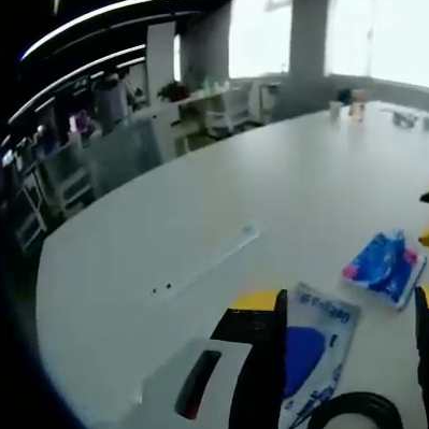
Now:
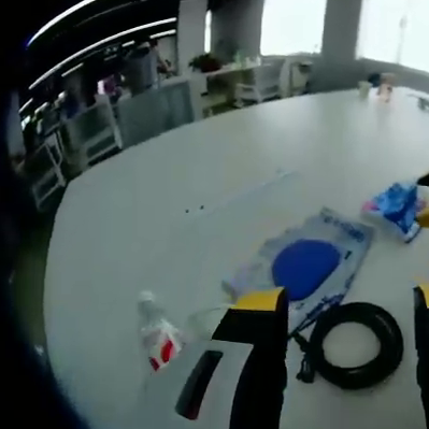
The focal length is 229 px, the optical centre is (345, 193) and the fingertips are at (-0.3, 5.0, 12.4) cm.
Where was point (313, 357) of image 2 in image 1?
out of view
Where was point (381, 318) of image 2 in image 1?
[376, 406]
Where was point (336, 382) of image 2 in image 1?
out of view
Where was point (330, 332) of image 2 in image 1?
[326, 427]
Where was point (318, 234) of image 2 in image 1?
[296, 319]
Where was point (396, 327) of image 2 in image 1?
[394, 410]
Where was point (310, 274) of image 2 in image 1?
[294, 366]
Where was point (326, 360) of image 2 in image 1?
out of view
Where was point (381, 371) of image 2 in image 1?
out of view
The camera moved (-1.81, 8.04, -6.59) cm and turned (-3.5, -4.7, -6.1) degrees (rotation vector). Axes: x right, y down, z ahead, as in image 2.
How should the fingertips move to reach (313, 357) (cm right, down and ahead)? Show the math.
Same point in image 1: out of view, so can't triangulate
Depth ~ 19.8 cm
Right of the camera ~ -3.4 cm
Down from the camera ~ 17.7 cm
Offset = (right, down, depth) - fingertips = (-3.4, 17.7, 19.8) - (-0.3, 5.0, 12.4) = (-3.1, 12.7, 7.4) cm
Between the fingers? no
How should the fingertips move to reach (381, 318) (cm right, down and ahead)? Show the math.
Same point in image 1: (376, 406)
Lens distortion: too large to triangulate
Depth ~ 24.9 cm
Right of the camera ~ 4.4 cm
Down from the camera ~ 15.5 cm
Offset = (right, down, depth) - fingertips = (4.4, 15.5, 24.9) - (-0.3, 5.0, 12.4) = (4.7, 10.5, 12.5) cm
Between the fingers? no
